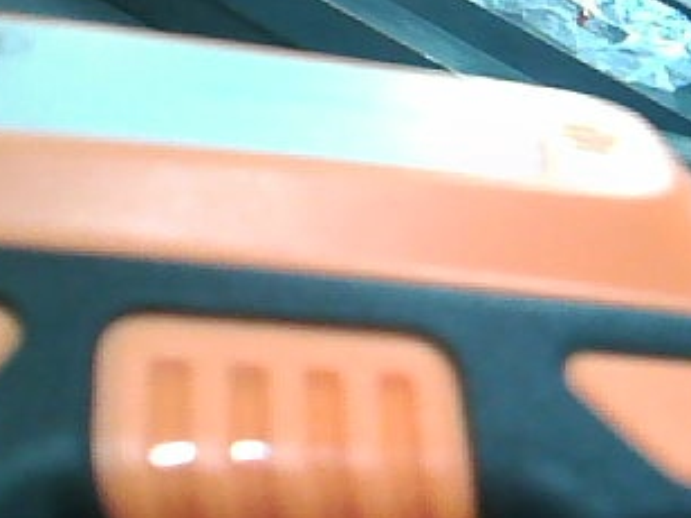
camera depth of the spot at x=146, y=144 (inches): 3.0
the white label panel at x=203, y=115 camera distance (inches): 3.2
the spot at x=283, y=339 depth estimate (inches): 2.5
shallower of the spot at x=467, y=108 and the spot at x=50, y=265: spot at x=50, y=265
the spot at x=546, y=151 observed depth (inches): 3.2
